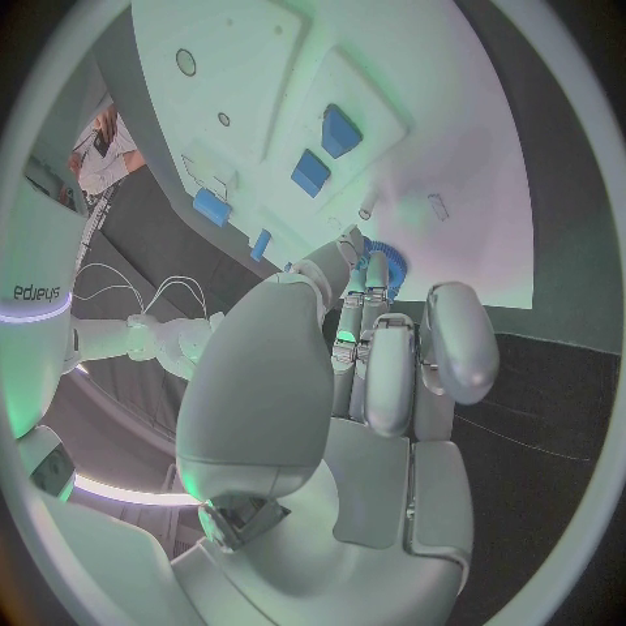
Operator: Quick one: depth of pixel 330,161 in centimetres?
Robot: 10.6 cm
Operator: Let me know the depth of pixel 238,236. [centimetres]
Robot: 42.9 cm
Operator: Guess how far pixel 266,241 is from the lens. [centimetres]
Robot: 25.7 cm
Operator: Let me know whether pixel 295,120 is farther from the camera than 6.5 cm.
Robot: yes
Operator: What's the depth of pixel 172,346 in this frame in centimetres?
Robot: 30.4 cm
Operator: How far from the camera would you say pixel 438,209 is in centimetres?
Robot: 9.8 cm
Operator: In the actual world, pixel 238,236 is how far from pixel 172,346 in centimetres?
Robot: 27.4 cm
